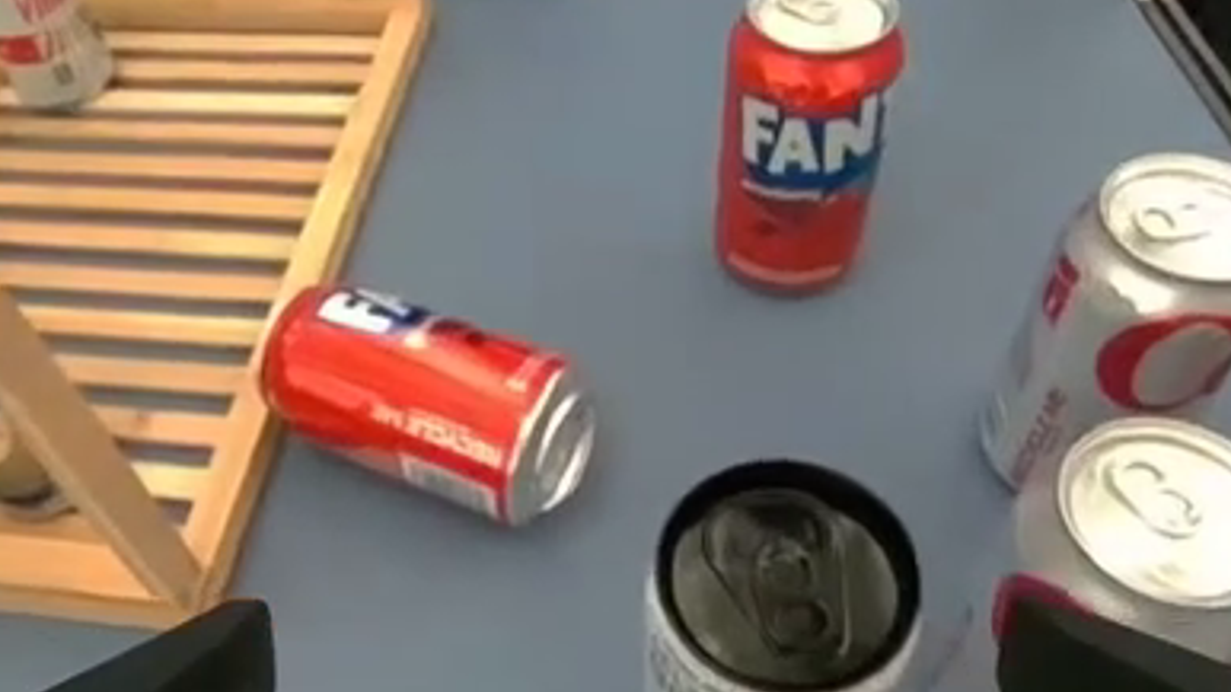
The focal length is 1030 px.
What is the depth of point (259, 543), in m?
0.41
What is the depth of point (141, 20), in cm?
61.9
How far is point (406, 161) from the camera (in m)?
0.55
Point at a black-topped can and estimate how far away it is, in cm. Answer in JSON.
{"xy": [782, 588], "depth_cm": 21.9}
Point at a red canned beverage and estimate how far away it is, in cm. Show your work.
Position in the image: (821, 55)
Edges: (724, 117), (882, 137)
Span in pixels = √((882 − 724)² + (137 − 117)²) = 159 px
Physical span ≈ 6.2 cm
Distance = focal length × physical span ÷ span in pixels = 1030 × 6.2 ÷ 159 = 40.2 cm
